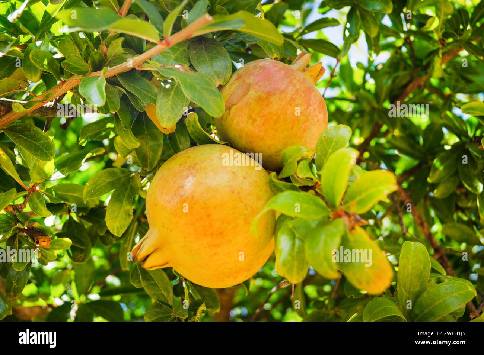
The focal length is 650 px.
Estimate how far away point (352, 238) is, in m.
0.35
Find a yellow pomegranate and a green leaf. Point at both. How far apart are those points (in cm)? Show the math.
Yellow pomegranate: pixel (208, 217), depth: about 38.6 cm
Green leaf: pixel (107, 22), depth: about 36.2 cm
Offset across the image: about 12.3 cm
Depth offset = 38.6 - 36.2 = 2.4 cm
Total distance = sqrt(offset across the image^2 + depth offset^2) = sqrt(12.3^2 + 2.4^2) = 12.5 cm
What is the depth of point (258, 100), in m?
0.43
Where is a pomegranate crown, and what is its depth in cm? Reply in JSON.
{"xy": [309, 70], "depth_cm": 46.6}
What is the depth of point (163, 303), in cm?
49.6
